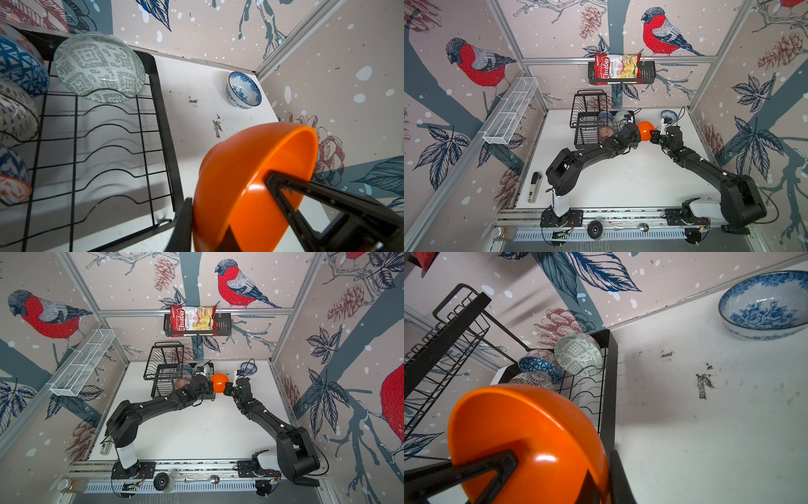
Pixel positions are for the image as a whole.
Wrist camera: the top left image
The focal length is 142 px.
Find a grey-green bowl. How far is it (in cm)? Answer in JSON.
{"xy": [98, 67], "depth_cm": 25.9}
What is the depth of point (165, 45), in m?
0.43
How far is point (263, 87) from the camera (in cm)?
65.6
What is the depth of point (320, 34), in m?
0.46
